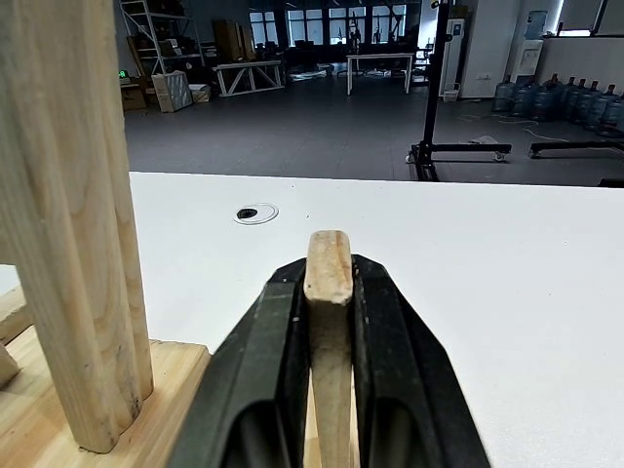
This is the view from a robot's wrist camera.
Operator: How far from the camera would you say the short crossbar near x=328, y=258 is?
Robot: 8.7 centimeters
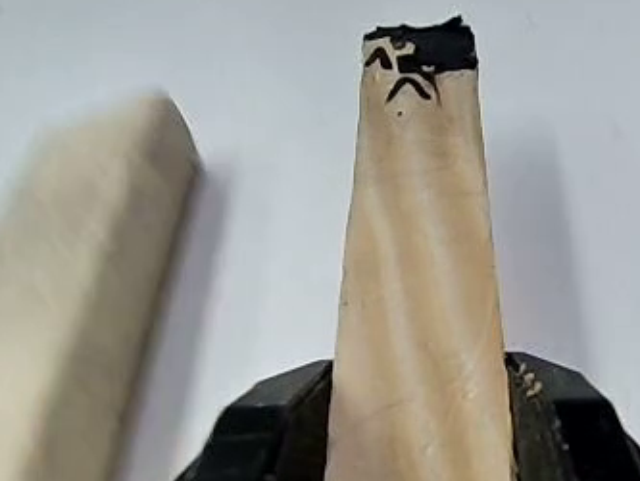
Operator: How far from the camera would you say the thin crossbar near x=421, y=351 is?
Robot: 9.0 centimeters
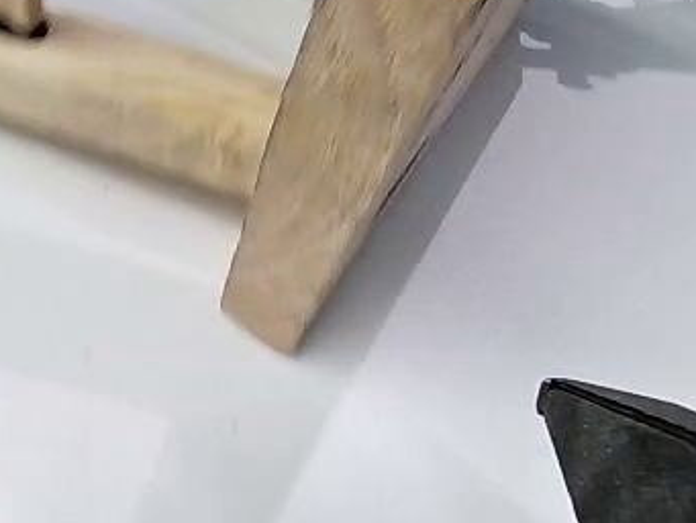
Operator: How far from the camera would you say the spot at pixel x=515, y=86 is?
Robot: 27.9 centimeters
